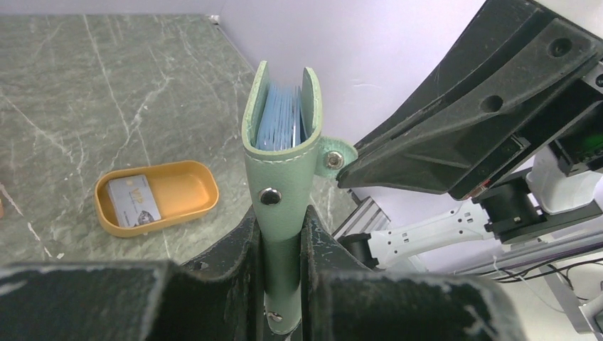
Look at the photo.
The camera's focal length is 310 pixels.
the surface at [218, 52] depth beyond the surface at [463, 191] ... 25.6 in
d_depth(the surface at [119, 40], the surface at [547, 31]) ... 21.1 in
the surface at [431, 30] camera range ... 25.0 in
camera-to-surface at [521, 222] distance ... 17.2 in
